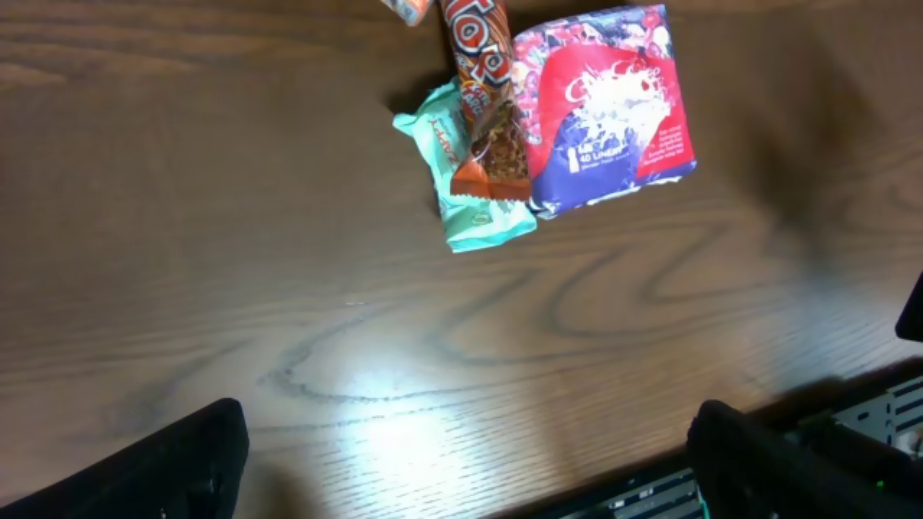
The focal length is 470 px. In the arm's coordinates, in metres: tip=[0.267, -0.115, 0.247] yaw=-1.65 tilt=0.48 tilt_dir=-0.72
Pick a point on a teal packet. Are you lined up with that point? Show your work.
Teal packet: pixel (485, 222)
Where the gripper would land: (357, 278)
Gap right in the picture ≈ 0.081 m
Gap up in the picture ≈ 0.042 m
Picture right, in the arm's axes = (cos(yaw), sin(yaw)) = (cos(-1.65), sin(-1.65)) = (-0.079, -0.997)
Picture up, in the arm's axes = (-sin(yaw), cos(yaw)) = (0.997, -0.079)
Move = gap right * picture right + gap up * picture up = 0.081 * (-0.079, -0.997) + 0.042 * (0.997, -0.079) = (0.035, -0.084) m
Goal = tip + move = (0.267, -0.115) + (0.035, -0.084) = (0.302, -0.199) m
Distance to move = sqrt(0.035^2 + (-0.084)^2) = 0.091 m
Lined up (within 0.02 m)? 0.091 >= 0.02, so no
